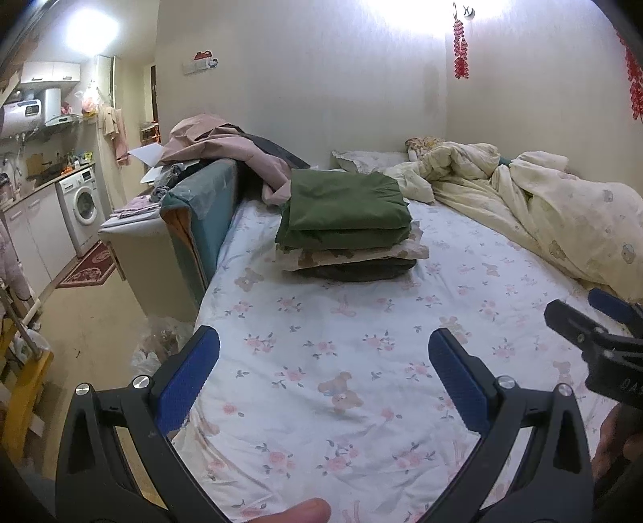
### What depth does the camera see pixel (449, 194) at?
Pixel (449, 194) sits about 958mm away.

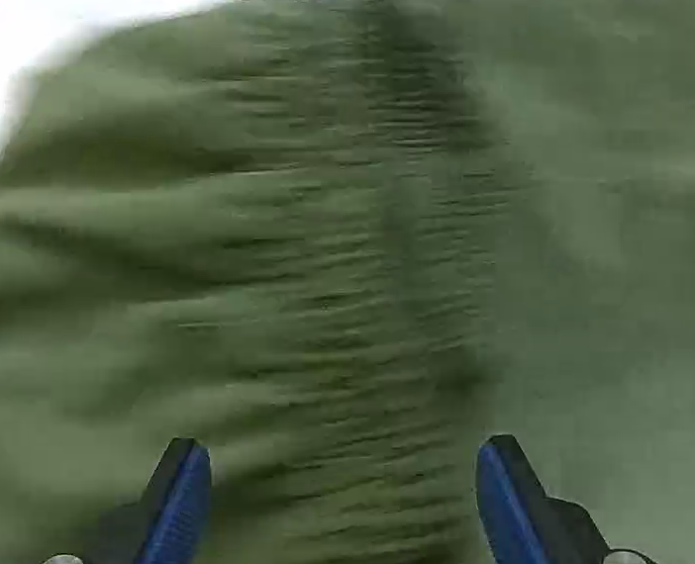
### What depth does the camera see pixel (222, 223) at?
Pixel (222, 223) sits about 184mm away.

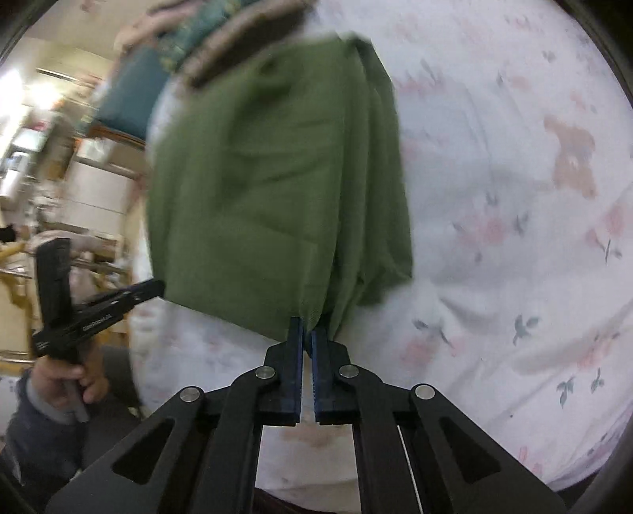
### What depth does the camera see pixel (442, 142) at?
Pixel (442, 142) sits about 135mm away.

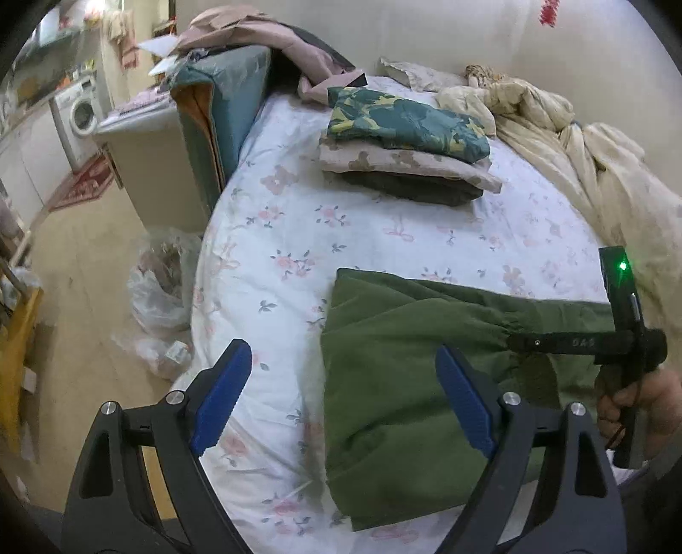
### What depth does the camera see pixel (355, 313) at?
Pixel (355, 313) sits about 260mm away.

